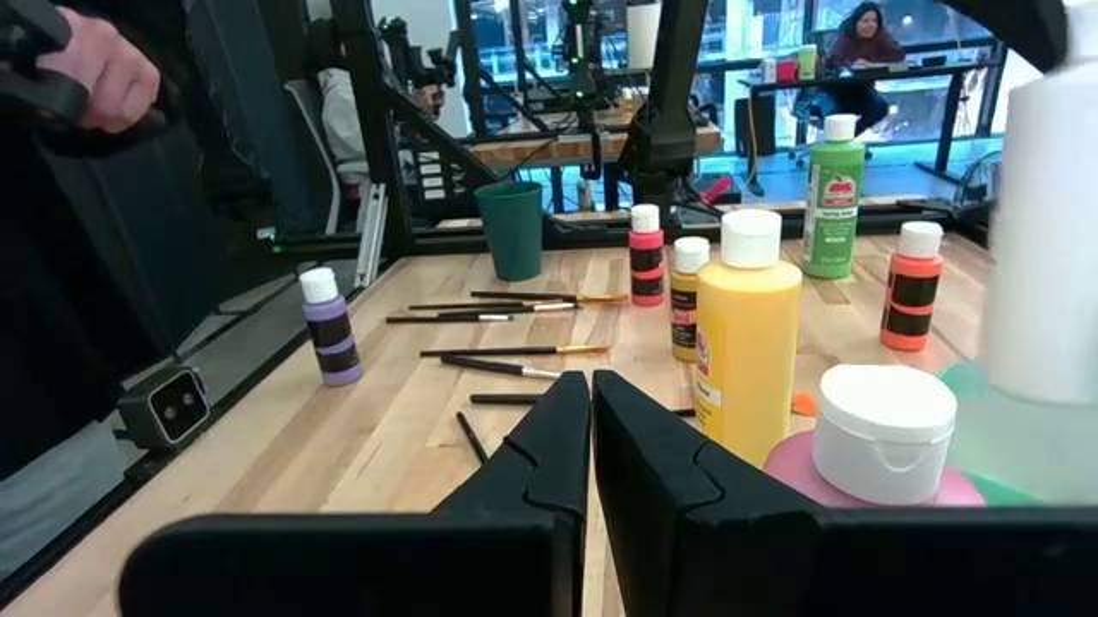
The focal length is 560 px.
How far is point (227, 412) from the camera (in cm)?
45.7
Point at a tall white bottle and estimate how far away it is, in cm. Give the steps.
Pixel: (1026, 425)
Edge pixels: (1024, 86), (1024, 491)
Size in the image = 491 − 86 = 405 px
Physical size ≈ 18.0 cm
Distance from the camera = focal length × physical size / size in the image = 560 × 18.0 / 405 = 24.9 cm
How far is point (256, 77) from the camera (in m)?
2.774
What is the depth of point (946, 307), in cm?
50.6
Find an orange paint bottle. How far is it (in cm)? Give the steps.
Pixel: (917, 266)
Edge pixels: (902, 350), (923, 224)
Size in the image = √((923 − 902)² + (350 − 224)²) = 128 px
Physical size ≈ 10.3 cm
Distance from the camera = focal length × physical size / size in the image = 560 × 10.3 / 128 = 45.1 cm
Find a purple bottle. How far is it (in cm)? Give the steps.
Pixel: (326, 305)
Edge pixels: (315, 270), (345, 385)
Size in the image = √((345 − 315)² + (385 − 270)²) = 119 px
Physical size ≈ 10.2 cm
Distance from the camera = focal length × physical size / size in the image = 560 × 10.2 / 119 = 48.0 cm
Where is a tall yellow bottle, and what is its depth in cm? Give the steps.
Pixel: (748, 283)
Edge pixels: (697, 333), (797, 341)
Size in the image = √((797 − 697)² + (341 − 333)²) = 100 px
Physical size ≈ 4.7 cm
Distance from the camera = focal length × physical size / size in the image = 560 × 4.7 / 100 = 26.3 cm
